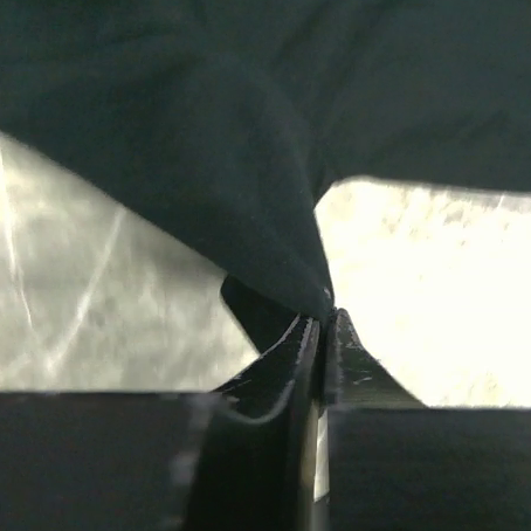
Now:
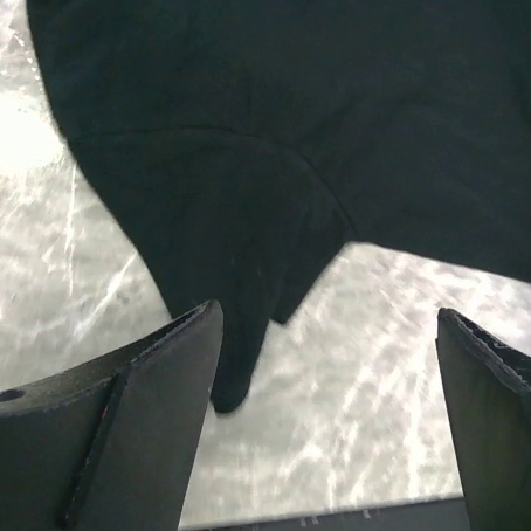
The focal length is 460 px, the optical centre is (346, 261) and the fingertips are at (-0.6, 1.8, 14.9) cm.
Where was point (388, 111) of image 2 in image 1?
[375, 22]
